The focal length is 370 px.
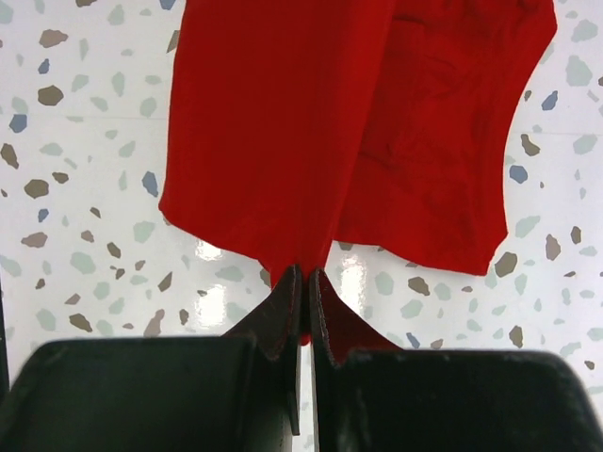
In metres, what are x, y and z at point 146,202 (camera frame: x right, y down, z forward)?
(-0.126, -0.022, 0.285)

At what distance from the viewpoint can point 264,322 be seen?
89 mm

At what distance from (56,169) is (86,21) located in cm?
11.1

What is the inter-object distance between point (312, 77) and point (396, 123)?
9.7 cm

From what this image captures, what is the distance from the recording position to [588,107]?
27.5 cm

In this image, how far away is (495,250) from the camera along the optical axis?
0.931 ft

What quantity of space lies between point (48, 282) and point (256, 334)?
0.291m

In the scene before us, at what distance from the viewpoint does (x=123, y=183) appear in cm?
28.3

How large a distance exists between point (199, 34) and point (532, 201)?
0.264 m

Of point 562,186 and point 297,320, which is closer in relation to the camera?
point 297,320

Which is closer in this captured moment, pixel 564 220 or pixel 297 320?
pixel 297 320

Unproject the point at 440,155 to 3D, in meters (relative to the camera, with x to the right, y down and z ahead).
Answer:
(0.096, -0.056, 0.270)

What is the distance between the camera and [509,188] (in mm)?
284

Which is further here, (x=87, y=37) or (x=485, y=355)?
(x=87, y=37)

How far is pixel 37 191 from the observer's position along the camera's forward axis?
0.283m

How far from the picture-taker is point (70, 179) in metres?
0.282

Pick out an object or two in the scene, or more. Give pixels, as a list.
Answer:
- shirt (283,132)

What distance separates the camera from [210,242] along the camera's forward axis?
265 mm
